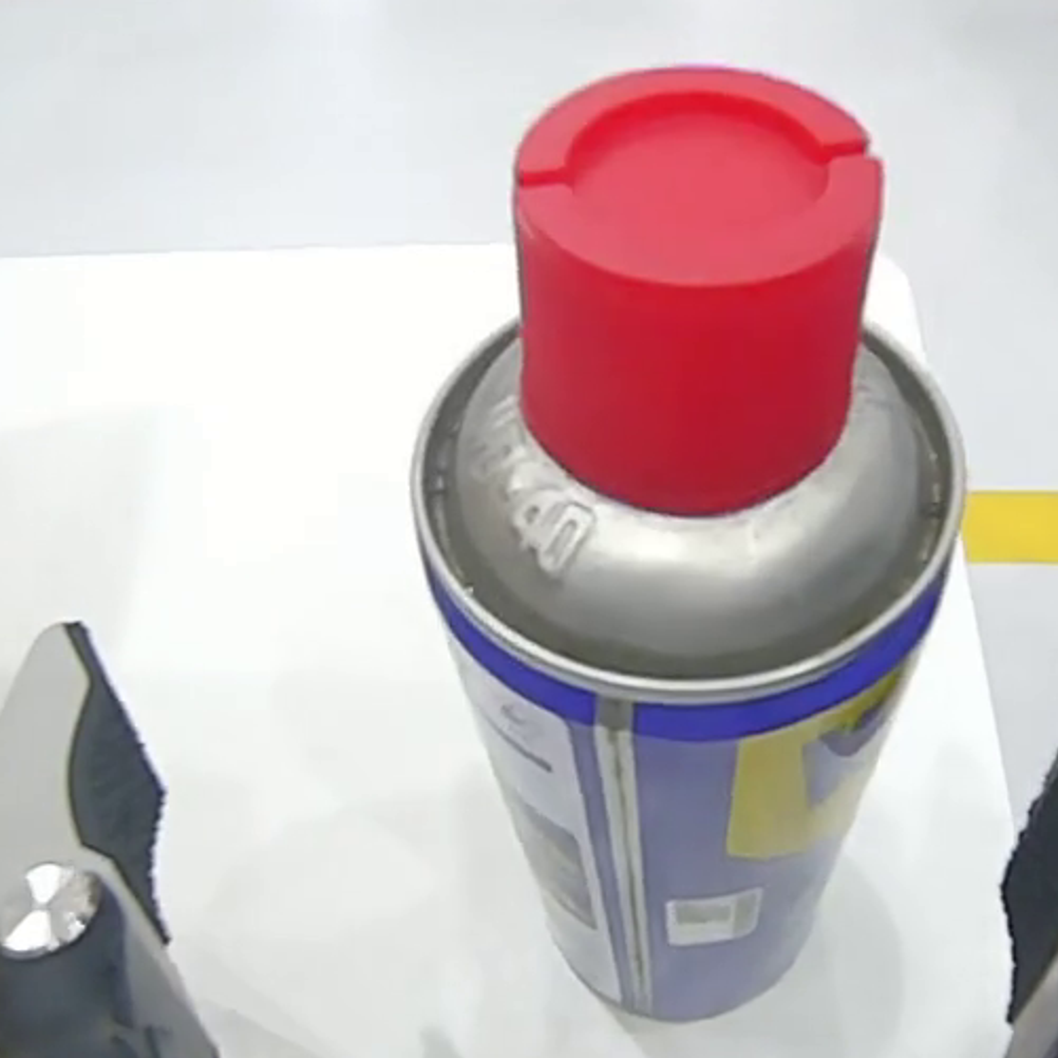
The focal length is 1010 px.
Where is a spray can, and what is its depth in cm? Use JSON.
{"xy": [687, 645], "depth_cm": 10.2}
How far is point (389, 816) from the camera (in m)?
0.260
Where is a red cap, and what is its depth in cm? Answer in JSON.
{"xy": [687, 281], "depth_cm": 8.1}
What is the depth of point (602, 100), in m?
0.092
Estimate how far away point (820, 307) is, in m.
0.086
